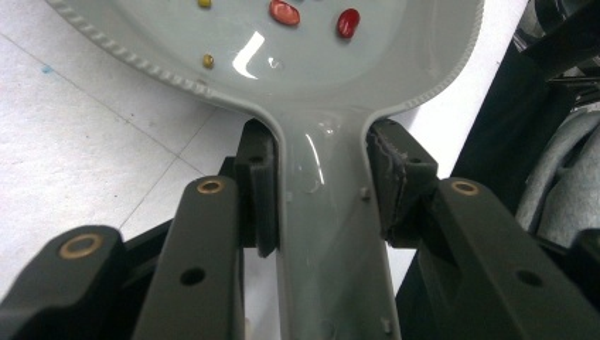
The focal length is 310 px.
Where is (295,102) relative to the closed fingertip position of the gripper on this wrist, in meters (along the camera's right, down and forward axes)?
(-0.007, -0.019, 0.002)

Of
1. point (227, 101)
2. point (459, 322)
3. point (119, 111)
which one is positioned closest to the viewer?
point (459, 322)

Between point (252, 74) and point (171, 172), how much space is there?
1.82 inches

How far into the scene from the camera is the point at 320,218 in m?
0.09

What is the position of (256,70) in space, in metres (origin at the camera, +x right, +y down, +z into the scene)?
(-0.016, -0.038, 0.115)

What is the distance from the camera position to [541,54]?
1.359ft

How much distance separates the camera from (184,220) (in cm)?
6.5

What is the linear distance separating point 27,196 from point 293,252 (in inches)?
3.35

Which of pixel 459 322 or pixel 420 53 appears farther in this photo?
pixel 420 53

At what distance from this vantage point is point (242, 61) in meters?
0.11

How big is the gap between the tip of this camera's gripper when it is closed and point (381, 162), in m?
0.03

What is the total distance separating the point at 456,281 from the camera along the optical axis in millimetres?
65

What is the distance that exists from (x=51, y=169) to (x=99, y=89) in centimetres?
3.1

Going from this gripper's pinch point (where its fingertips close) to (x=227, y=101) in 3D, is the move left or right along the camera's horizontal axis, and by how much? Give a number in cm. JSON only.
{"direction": "left", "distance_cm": 2.5}

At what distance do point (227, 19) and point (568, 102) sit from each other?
377mm

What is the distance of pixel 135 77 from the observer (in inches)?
4.35

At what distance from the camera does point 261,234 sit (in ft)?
0.27

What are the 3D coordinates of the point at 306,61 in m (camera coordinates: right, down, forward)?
(0.002, -0.044, 0.123)

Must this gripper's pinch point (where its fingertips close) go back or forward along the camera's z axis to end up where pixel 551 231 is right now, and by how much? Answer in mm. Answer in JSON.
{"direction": "forward", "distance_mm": 114}

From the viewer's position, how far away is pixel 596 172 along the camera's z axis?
222mm

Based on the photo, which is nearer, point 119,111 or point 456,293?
point 456,293

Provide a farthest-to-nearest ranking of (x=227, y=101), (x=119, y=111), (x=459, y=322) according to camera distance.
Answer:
(x=119, y=111) → (x=227, y=101) → (x=459, y=322)

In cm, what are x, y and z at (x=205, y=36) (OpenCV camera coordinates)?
(-3.4, -4.8, 10.9)

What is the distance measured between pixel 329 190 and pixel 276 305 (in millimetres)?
53

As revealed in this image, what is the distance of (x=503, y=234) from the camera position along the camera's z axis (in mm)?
62

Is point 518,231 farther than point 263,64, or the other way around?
point 263,64
